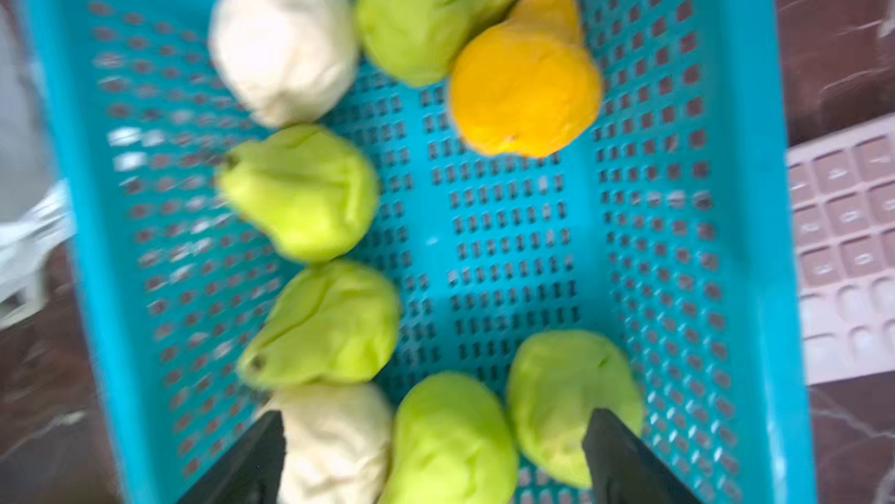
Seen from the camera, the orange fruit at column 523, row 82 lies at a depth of 16.4cm.
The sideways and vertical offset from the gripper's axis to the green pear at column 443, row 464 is 0.3cm to the right and 9.3cm down.
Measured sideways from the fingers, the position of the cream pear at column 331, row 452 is 5.5cm to the left.
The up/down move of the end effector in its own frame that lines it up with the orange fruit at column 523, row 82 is 6.3cm up.
